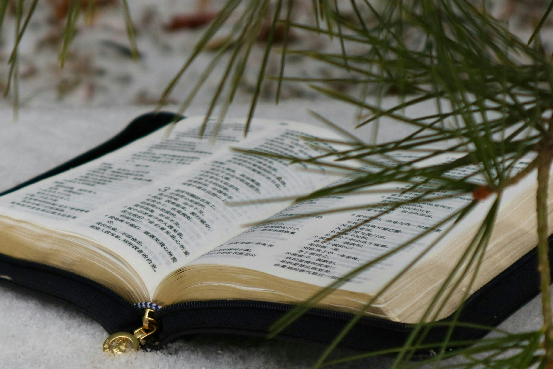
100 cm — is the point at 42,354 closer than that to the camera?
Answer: Yes.
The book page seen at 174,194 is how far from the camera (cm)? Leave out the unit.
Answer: 54.4
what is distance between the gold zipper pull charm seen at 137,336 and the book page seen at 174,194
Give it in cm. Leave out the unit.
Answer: 8.8
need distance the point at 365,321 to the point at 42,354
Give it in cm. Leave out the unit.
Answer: 14.1
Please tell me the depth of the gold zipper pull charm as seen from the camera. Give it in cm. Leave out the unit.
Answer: 48.4
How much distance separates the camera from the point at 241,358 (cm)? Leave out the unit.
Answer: 48.2
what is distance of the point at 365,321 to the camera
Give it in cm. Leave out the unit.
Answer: 43.1
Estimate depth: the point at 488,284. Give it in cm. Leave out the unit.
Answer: 45.6
